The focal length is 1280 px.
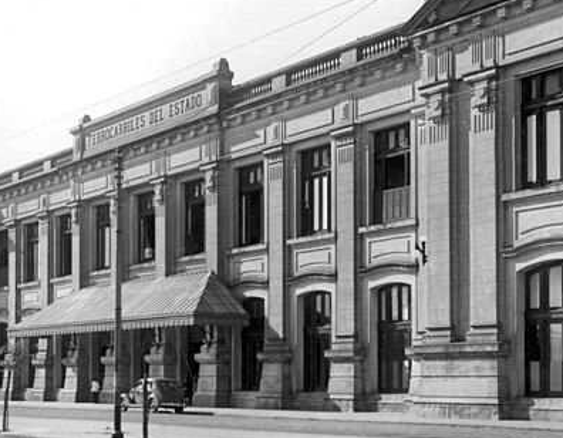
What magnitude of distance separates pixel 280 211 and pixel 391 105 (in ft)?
20.9

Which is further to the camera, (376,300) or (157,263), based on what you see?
(157,263)

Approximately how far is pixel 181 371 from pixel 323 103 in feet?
40.8

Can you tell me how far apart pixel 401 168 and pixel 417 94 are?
2557 millimetres

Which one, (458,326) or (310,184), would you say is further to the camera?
(310,184)

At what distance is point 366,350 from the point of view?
3945cm

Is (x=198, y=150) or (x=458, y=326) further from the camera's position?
(x=198, y=150)

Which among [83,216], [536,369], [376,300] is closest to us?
[536,369]

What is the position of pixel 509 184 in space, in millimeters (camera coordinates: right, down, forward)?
(5982, -915, 34211)

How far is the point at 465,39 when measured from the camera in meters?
35.4

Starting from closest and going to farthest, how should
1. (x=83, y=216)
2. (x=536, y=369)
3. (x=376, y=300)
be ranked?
(x=536, y=369)
(x=376, y=300)
(x=83, y=216)

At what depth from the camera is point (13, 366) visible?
3475 cm

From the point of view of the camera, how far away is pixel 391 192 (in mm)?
39046

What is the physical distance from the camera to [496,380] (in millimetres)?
33512

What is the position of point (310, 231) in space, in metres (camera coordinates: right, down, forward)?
(0.96, 0.40, 42.58)

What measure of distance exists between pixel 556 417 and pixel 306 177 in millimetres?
13787

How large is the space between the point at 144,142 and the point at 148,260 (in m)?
4.77

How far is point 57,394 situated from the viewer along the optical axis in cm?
5566

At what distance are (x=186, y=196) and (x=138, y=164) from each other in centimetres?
322

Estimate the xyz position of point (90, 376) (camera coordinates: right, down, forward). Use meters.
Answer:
(-8.13, 6.69, 53.95)

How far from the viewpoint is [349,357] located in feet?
130

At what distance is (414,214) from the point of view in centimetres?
3771

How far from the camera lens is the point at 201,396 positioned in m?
45.6
